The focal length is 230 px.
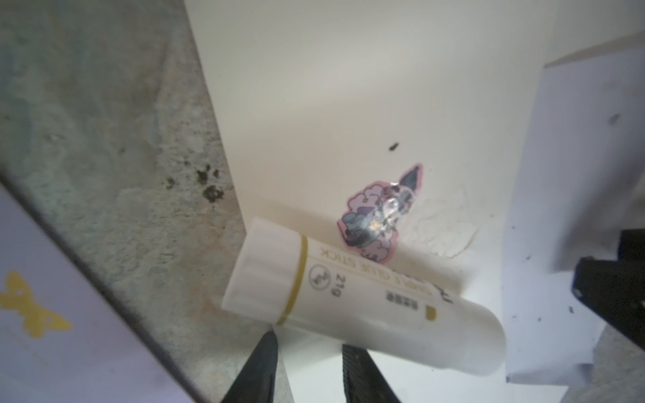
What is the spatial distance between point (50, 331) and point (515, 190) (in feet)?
0.586

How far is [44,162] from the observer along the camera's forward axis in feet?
0.229

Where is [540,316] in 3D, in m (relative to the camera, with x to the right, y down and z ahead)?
(0.099, 0.041, 0.097)

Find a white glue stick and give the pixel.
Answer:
(366, 296)

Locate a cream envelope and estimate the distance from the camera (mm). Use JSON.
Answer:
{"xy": [348, 87], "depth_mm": 68}

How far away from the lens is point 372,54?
6.6 centimetres

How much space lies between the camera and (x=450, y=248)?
8.6 cm

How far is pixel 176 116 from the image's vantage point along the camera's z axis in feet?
0.223

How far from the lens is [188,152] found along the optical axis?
0.071 metres

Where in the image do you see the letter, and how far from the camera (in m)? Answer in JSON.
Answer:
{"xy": [575, 175], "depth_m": 0.081}

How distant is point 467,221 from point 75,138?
133mm

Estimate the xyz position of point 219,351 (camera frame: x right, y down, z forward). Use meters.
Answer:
(-0.038, 0.054, 0.095)

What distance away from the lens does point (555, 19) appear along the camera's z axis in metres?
0.066

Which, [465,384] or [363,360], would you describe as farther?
[465,384]

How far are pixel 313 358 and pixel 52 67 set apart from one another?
127 mm

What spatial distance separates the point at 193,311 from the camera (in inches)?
3.48

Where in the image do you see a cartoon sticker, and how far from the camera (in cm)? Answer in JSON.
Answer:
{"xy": [377, 216], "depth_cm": 8.0}

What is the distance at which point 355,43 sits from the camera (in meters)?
0.065

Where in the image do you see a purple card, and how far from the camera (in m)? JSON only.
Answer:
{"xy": [52, 331], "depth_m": 0.084}

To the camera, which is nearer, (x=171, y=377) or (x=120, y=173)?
(x=120, y=173)

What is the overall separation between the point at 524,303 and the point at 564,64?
8.3cm

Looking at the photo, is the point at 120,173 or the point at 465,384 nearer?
the point at 120,173
